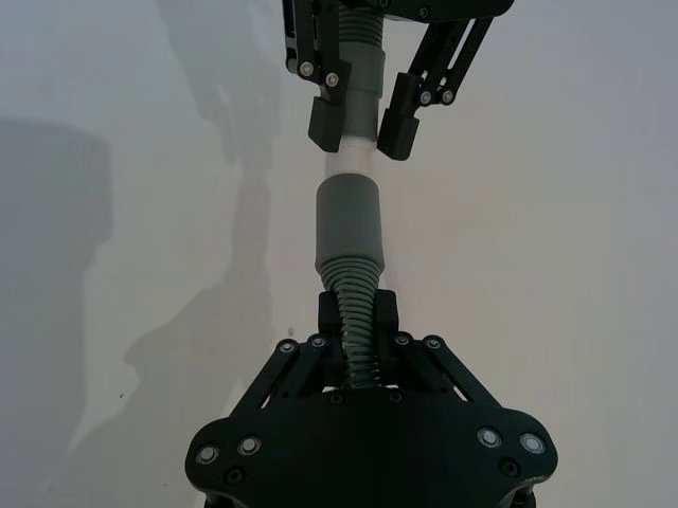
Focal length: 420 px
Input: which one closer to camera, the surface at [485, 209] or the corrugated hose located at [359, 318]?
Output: The corrugated hose located at [359, 318]
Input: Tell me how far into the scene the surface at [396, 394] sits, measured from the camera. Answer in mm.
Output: 120mm
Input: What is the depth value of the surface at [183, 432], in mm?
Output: 184mm
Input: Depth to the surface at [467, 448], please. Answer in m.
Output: 0.104m
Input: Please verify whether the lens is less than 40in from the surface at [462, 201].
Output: Yes
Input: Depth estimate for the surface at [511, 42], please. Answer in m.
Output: 0.415m
